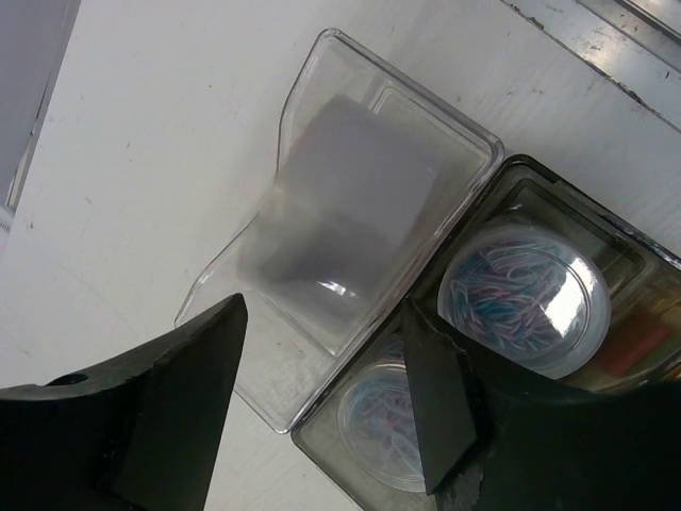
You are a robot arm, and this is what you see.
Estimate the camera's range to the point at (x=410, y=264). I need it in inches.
about 6.6 inches
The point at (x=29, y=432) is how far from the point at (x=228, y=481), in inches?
about 12.3 inches
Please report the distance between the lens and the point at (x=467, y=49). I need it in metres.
about 0.190 metres
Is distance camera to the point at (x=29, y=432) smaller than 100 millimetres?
yes
